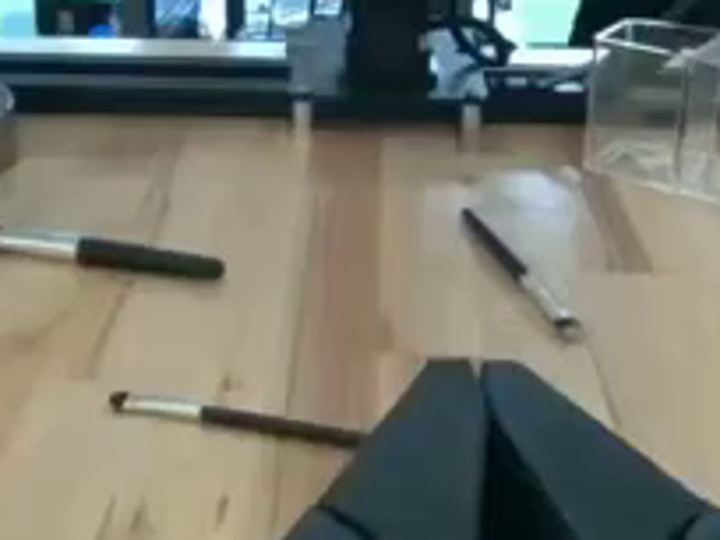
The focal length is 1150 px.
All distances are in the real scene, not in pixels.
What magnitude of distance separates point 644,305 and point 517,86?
26.5 centimetres

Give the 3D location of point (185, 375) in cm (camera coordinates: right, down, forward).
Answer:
(-7.0, 4.2, 46.1)

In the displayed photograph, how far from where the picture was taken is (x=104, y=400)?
0.444 metres

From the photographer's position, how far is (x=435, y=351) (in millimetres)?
481

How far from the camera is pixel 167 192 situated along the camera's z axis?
2.076 ft

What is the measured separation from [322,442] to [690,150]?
0.329 metres

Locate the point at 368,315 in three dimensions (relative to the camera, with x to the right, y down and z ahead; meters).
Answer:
(0.004, 0.020, 0.506)

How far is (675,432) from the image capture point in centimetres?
42.7

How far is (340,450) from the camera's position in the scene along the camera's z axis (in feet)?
1.365

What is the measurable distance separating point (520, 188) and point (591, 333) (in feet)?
0.549

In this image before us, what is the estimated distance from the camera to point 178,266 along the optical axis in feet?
1.766

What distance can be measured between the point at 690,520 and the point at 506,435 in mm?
19

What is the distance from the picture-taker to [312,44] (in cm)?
80.5

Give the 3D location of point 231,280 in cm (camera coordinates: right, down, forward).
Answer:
(-6.0, 0.5, 53.8)

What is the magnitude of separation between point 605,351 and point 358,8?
33.4cm

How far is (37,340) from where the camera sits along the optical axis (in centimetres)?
48.3

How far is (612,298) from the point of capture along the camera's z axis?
523mm
